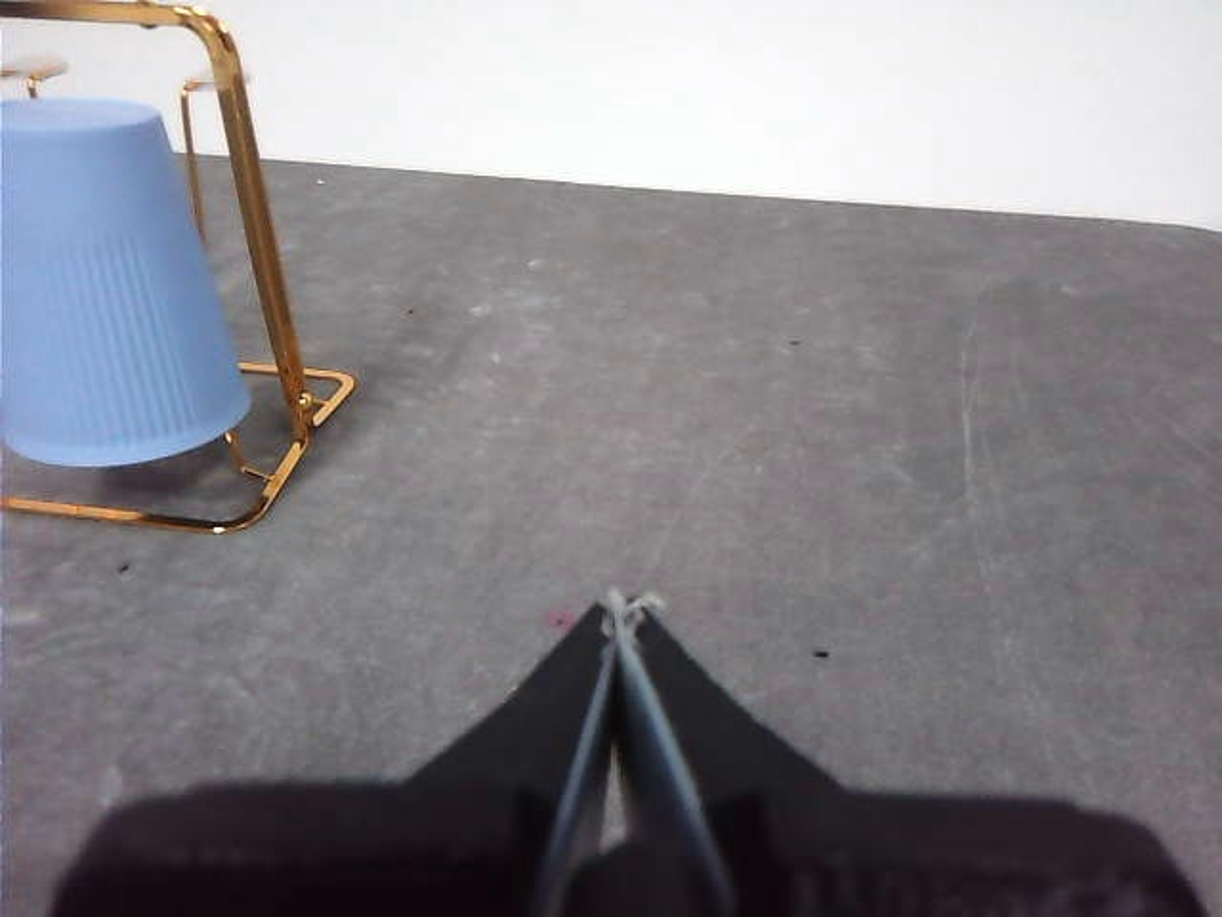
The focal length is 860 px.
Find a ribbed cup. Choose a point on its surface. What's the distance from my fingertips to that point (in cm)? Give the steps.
Where the fingertips would meet: pixel (625, 622), depth ≈ 13.4 cm
Ribbed cup: pixel (121, 362), depth ≈ 28.1 cm
Forward = object depth - fingertip depth = 28.1 - 13.4 = 14.7 cm
Right of the fingertips ≈ -16.4 cm
Down from the fingertips ≈ -5.6 cm
Straight-line distance = √(forward² + right² + down²) = √(14.7² + (-16.4)² + (-5.6)²) = 22.7 cm
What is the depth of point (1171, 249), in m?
0.648
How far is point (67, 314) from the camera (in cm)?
26.9
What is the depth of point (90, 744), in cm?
24.8
